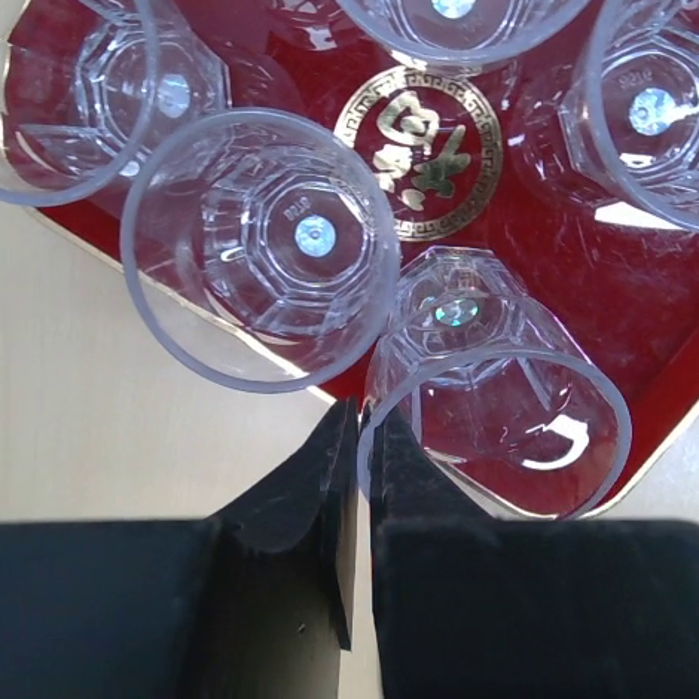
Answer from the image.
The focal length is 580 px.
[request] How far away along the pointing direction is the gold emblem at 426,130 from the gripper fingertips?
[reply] 9.1 cm.
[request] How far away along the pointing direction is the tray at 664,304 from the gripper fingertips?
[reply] 5.3 cm.
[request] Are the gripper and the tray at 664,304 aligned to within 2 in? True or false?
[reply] False.
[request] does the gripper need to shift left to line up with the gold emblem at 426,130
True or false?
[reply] False.
